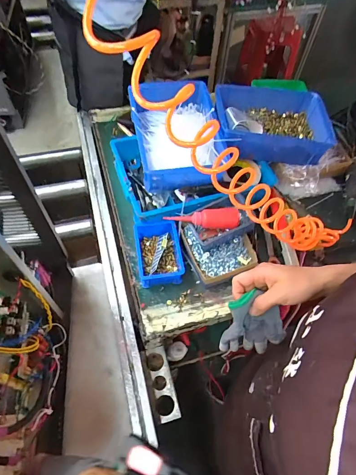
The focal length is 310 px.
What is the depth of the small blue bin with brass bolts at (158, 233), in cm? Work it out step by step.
Endpoints: (156, 221), (164, 285)
Real size ≈ 14.8 cm
Size in pixels = √((164 − 156)² + (285 − 221)²) = 64 px
Depth = focal length × real size ÷ size in pixels = 310 × 14.8 ÷ 64 = 71.7 cm
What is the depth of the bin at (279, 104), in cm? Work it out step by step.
Endpoints: (217, 119), (333, 130)
Real size ≈ 30.9 cm
Size in pixels = √((333 − 217)² + (130 − 119)²) = 117 px
Depth = focal length × real size ÷ size in pixels = 310 × 30.9 ÷ 117 = 81.9 cm
